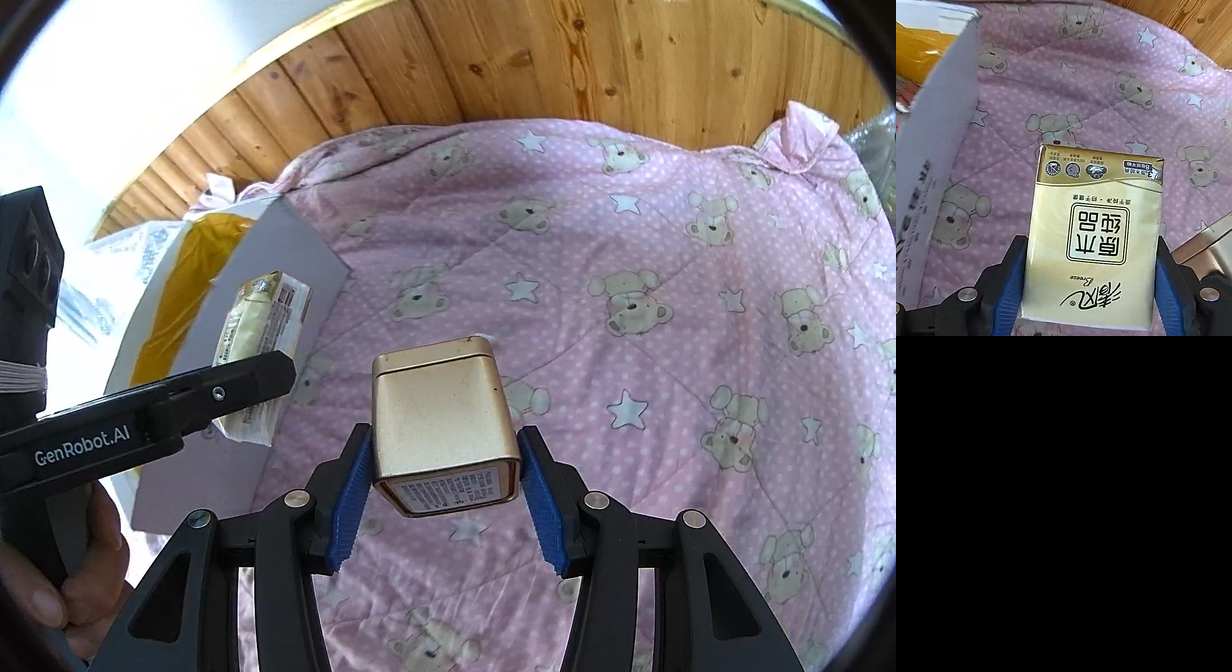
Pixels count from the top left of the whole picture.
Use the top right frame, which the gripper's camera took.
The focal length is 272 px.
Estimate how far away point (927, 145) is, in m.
0.149
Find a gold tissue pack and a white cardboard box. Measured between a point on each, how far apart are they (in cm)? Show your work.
Gold tissue pack: pixel (1095, 235), depth ~ 10.1 cm
White cardboard box: pixel (929, 146), depth ~ 15.4 cm
Gap in the image plane ~ 11.2 cm
Depth gap = 15.4 - 10.1 = 5.3 cm
Straight-line distance = sqrt(gap in the image plane**2 + depth gap**2) = sqrt(11.2**2 + 5.3**2) = 12.4 cm
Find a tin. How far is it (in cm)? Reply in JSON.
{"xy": [1225, 252], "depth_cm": 13.8}
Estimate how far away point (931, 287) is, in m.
0.189
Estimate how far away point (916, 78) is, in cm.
23.0
